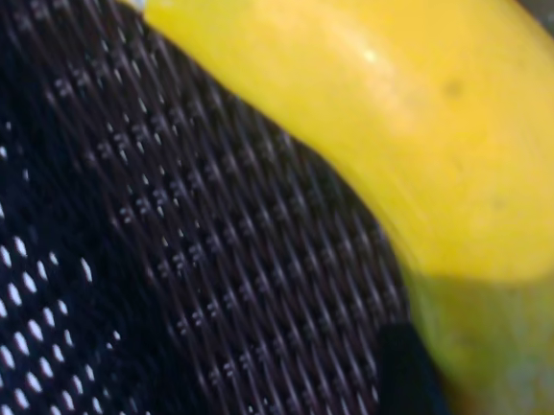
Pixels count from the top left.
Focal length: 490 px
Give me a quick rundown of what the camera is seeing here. It's a blurry close-up of a smooth, curved item that looks like a fruit or vegetable, resting against a woven surface. Small bright gaps show through the weave on the left side.
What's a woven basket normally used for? Holding or carrying things
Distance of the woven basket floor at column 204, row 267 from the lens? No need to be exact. 0.22m
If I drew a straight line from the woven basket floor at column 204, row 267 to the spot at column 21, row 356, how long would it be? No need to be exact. 0.09m
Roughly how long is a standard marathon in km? About 42.2 km
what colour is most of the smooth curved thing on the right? Most of it is bright yellow.
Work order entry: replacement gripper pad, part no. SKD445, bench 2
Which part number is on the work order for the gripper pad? The part number is SKD445.
